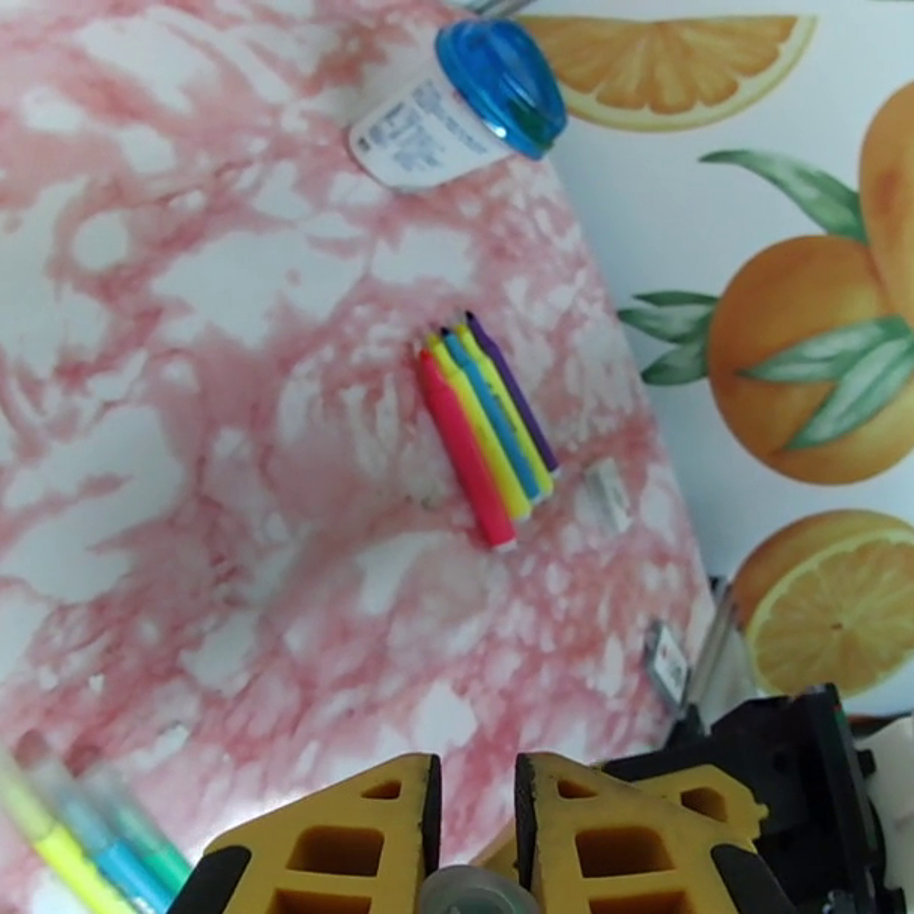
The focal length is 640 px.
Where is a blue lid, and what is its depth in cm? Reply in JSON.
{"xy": [490, 59], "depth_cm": 28.9}
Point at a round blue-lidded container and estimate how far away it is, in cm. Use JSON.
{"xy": [483, 102], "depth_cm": 28.8}
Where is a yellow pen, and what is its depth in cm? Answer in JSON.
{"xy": [516, 499], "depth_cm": 37.6}
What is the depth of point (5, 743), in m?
0.14
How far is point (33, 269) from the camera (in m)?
0.18
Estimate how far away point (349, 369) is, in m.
0.31
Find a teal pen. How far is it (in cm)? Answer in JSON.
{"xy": [499, 420], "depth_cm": 38.1}
